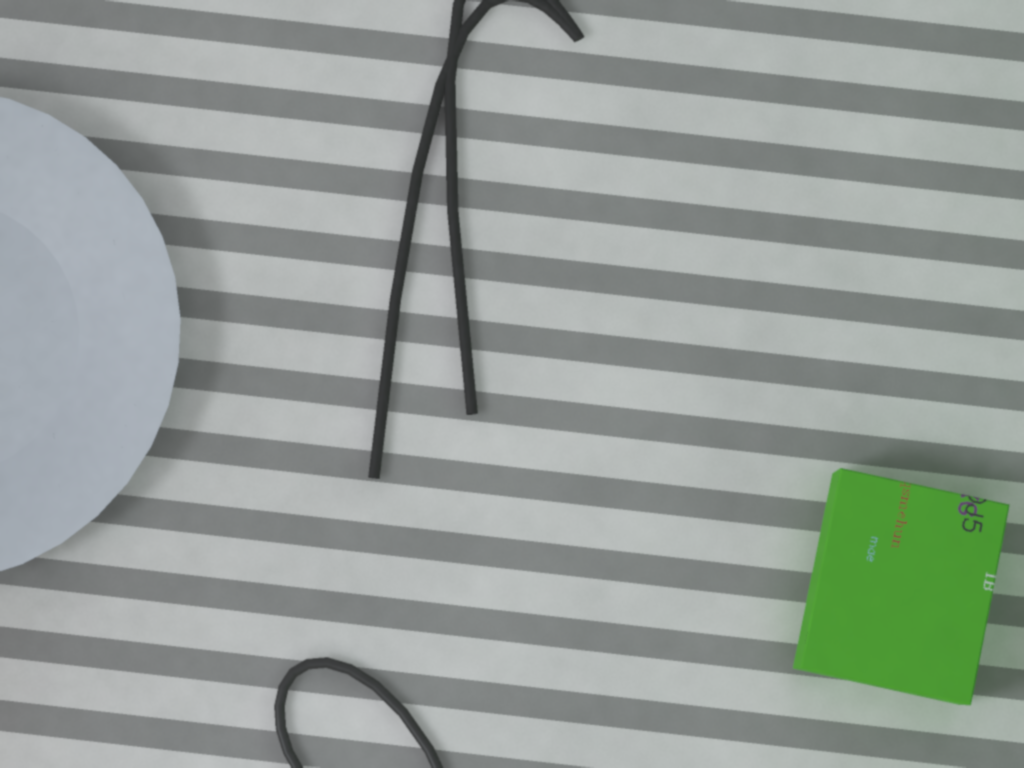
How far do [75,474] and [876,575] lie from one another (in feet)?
1.110

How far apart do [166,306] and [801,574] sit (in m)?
0.293

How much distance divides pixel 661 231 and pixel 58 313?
262mm

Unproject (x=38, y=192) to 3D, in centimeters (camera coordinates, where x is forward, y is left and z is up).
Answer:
(104.0, 20.4, 8.2)

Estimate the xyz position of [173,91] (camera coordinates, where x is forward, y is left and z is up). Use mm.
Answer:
(1055, 148, 128)

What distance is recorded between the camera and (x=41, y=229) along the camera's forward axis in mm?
1042

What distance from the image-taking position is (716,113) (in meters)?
1.054

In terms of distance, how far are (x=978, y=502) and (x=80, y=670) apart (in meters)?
0.384

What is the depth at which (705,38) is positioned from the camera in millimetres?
1058

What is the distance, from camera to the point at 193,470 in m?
1.035

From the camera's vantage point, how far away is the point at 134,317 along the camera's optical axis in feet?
3.379

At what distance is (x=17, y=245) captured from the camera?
3.422 ft

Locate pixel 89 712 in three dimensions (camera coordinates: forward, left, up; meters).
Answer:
(1.022, 0.178, -0.139)

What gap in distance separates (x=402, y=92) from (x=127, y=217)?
13.1cm

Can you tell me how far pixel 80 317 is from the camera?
3.407ft

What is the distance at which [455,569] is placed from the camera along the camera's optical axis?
1029 mm

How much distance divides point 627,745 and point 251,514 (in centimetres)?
18.7

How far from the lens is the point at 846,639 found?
0.998 metres
